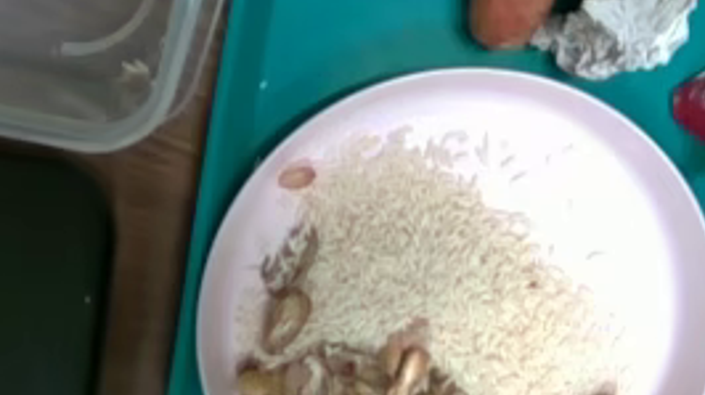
Q: Is the surface at 6,22 more distant from the camera than 600 mm? True or false?
A: false
Q: If you measured straight from the surface at 6,22 to the surface at 11,99 with a ruler, what would you get? Report lengths in millimeters.
A: 27
Q: Camera-to-surface at 11,99 range? Report lengths in millimeters.
A: 293
Q: What's the depth to the surface at 401,147? Report lengths in millimeters.
A: 309
Q: The surface at 526,157 is how far from the camera? Report lengths in millimeters.
A: 314
Q: How distant is the surface at 401,147 from the surface at 253,343? Report lengths in millimeters.
A: 89
Q: How far into the scene is the surface at 308,165, counting from the camera? Report lengths in millimeters.
A: 306
